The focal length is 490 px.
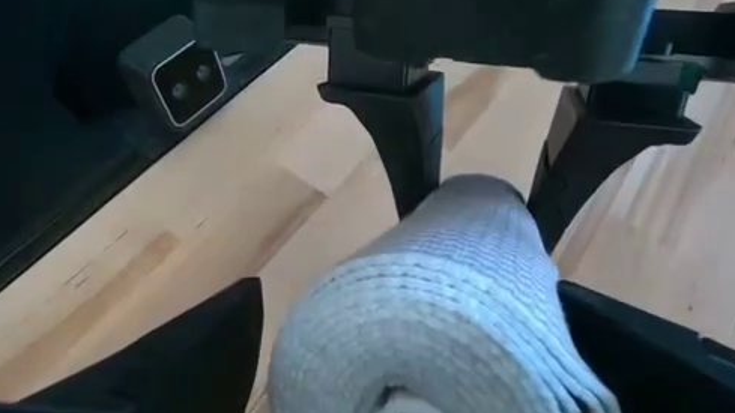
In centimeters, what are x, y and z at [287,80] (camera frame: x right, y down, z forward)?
(-5.2, -8.3, 32.0)

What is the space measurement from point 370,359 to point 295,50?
29.9 centimetres

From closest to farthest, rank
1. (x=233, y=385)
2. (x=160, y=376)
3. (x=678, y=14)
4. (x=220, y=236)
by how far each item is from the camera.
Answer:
1. (x=160, y=376)
2. (x=233, y=385)
3. (x=678, y=14)
4. (x=220, y=236)

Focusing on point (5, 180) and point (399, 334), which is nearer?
point (399, 334)

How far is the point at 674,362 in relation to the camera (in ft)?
0.22

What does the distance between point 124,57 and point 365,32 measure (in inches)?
8.35

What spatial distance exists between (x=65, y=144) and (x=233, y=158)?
0.343ft

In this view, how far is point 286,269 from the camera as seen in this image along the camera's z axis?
250 mm

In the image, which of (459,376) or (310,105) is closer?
(459,376)

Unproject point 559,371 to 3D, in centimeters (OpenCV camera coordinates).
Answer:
(2.7, 2.3, 6.7)

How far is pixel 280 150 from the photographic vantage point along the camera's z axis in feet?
0.95

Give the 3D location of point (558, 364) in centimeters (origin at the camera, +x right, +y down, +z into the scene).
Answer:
(2.7, 2.2, 6.8)

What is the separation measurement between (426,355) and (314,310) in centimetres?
1.8

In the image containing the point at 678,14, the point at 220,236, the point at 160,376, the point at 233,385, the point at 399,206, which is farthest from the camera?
the point at 220,236

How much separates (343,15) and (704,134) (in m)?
0.28

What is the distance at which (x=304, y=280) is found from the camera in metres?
0.25

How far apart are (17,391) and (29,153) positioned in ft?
0.48

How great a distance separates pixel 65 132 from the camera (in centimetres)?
29.6

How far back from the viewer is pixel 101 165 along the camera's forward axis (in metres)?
0.28

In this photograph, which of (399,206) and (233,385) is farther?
(399,206)

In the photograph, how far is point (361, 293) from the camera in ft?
0.24

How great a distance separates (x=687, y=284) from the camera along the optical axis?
0.839ft

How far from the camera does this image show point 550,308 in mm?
78
